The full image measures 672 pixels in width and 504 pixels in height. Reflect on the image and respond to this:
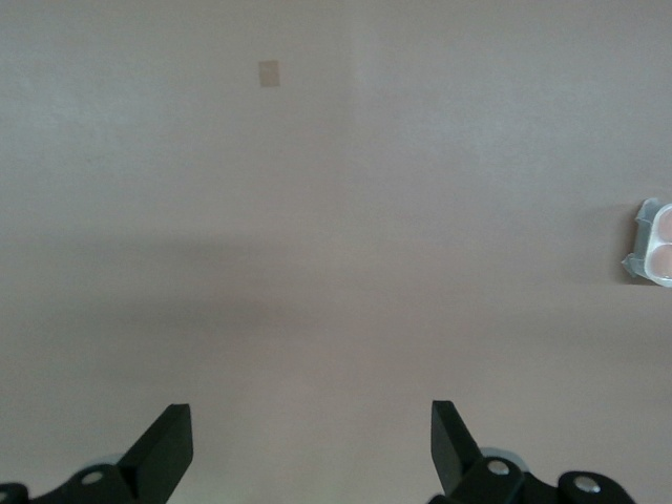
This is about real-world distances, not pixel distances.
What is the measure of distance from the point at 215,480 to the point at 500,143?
2.026 ft

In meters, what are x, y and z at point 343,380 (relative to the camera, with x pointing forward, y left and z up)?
(0.568, -0.006, -0.173)

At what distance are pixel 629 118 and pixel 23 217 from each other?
0.779 meters

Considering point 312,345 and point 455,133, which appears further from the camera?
point 312,345

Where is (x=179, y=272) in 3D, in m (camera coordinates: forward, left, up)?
(0.538, 0.212, -0.021)

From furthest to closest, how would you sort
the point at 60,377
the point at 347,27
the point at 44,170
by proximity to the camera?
the point at 60,377 > the point at 44,170 > the point at 347,27

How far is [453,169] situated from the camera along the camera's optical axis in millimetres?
512

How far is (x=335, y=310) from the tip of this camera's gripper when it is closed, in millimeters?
384

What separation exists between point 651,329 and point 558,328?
12.9 cm

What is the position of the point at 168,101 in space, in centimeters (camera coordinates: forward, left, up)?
(49.5, 20.9, 19.0)

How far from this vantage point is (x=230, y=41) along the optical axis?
482 mm

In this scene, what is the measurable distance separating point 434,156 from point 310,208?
169mm

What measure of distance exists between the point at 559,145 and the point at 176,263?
1.680ft

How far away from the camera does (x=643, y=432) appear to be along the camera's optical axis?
58.4cm

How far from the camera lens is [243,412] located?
57.8cm

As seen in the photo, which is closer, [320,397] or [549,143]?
[549,143]

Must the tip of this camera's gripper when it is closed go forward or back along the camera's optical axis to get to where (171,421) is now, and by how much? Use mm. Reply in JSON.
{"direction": "back", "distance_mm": 27}

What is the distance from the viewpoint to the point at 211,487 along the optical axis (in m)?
0.603

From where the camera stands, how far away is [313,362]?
563mm

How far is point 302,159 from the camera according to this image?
0.509m

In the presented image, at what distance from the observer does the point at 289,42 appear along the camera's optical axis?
0.483m

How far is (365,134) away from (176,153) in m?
0.237

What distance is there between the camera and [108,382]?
1.867 feet

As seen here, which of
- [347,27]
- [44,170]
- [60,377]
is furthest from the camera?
[60,377]

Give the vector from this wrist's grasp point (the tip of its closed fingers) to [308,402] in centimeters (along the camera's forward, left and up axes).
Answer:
(41.0, 3.4, -14.4)

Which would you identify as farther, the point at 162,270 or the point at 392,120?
the point at 162,270

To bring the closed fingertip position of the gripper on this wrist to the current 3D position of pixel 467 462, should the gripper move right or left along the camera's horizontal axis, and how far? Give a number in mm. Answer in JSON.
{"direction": "right", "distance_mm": 46}
